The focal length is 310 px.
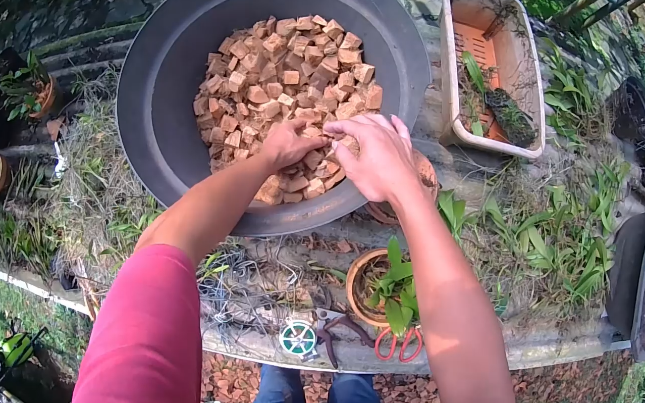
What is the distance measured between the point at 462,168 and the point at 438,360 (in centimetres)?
56.0

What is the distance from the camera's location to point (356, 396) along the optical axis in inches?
26.46

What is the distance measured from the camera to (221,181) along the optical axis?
347 millimetres

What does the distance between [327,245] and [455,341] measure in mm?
451

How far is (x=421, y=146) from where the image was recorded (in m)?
0.721

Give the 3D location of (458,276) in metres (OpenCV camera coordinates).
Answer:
(0.147, 0.078, 0.305)

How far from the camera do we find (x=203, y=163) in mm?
590

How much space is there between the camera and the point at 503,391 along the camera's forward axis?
0.230m

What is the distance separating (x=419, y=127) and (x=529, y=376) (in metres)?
1.514

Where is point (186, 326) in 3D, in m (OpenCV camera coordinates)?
(-0.106, 0.097, 0.212)

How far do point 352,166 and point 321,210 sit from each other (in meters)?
0.095

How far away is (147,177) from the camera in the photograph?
1.332 ft

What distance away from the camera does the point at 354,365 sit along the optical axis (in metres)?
0.681

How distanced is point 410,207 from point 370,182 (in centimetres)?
6.0

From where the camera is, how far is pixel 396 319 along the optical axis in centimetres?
49.2

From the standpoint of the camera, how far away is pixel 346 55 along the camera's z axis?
545 millimetres

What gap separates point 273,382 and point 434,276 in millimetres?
601

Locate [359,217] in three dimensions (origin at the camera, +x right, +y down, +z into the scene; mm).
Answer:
(86, 36, 723)
